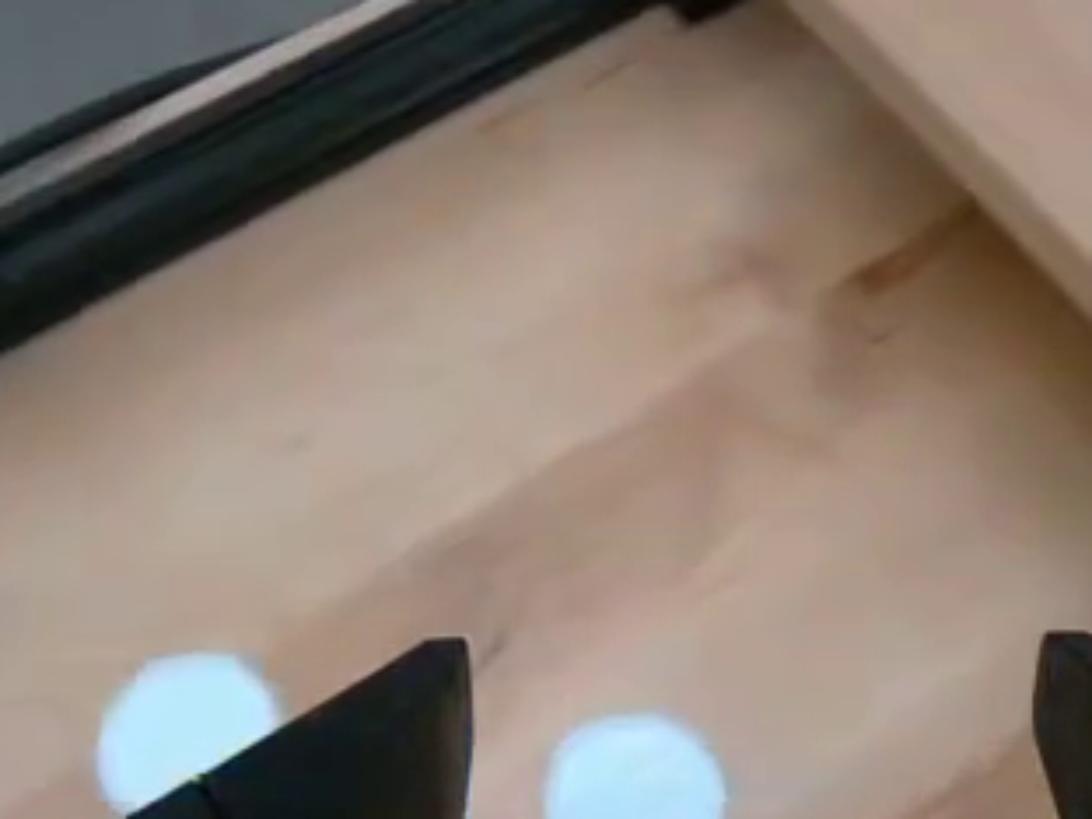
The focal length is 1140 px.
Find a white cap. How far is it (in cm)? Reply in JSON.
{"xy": [635, 782], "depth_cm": 16.4}
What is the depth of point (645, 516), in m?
0.24
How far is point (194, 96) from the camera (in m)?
0.27
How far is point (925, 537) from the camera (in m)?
0.24
